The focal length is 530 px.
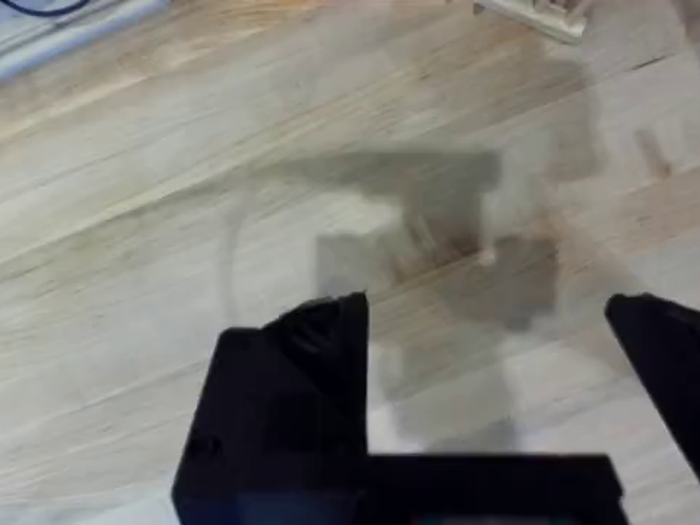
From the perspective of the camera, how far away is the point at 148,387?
456 mm

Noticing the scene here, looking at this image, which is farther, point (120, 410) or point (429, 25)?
point (120, 410)

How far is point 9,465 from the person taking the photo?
46.7cm

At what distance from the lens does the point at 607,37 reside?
16.29 inches

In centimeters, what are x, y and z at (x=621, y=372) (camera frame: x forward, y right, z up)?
(43.2, 22.5, -9.1)

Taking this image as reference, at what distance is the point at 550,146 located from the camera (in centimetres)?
42.2

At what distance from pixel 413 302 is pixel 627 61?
25.5 centimetres

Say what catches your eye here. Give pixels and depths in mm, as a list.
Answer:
- white basket (6, 43): 431 mm

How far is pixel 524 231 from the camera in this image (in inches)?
16.85

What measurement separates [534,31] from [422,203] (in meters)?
0.161

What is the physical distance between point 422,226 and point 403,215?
0.060ft

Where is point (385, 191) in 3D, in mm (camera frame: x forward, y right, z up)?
(432, 29, 58)

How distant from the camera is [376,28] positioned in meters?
0.424

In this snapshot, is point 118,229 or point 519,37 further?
point 118,229

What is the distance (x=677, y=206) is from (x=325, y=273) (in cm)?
28.9

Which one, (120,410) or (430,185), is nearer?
(430,185)

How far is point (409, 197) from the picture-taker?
0.432 m

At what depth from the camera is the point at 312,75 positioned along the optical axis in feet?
1.408
